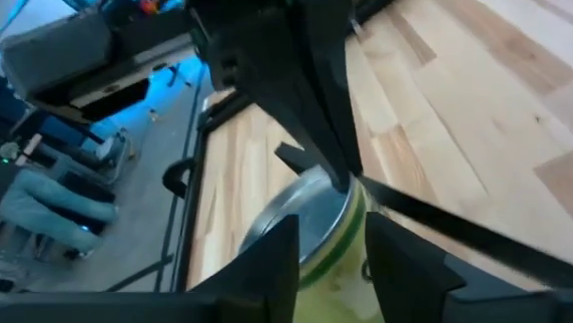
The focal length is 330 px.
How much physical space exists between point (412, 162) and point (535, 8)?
0.254 m

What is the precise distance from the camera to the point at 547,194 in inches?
10.88

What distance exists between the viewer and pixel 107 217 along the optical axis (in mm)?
3253

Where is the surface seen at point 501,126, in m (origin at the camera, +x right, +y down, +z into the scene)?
(0.232, -0.037, 0.340)

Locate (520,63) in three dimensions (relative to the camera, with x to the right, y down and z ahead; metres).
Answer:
(0.274, -0.114, 0.368)

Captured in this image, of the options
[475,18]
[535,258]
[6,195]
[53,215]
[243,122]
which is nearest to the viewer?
[535,258]

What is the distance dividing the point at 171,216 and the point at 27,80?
8.550ft

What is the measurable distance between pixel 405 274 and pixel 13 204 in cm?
347.1

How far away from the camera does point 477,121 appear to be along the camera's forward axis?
362 millimetres

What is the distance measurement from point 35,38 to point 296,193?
0.117 m

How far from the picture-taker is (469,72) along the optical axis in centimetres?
40.8

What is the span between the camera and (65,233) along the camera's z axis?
297.6 cm

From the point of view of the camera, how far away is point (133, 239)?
2729 mm

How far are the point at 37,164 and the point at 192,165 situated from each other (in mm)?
3673

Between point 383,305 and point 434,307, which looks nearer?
point 434,307

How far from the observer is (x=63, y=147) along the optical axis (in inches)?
150.86

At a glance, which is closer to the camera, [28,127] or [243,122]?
[243,122]

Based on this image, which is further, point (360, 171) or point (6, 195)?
point (6, 195)

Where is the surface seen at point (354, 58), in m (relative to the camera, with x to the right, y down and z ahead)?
(0.124, -0.187, 0.594)

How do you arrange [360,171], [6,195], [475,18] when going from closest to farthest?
[360,171] < [475,18] < [6,195]

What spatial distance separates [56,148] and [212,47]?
172.04 inches

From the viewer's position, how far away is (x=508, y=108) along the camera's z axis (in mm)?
346

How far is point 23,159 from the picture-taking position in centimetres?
328.2
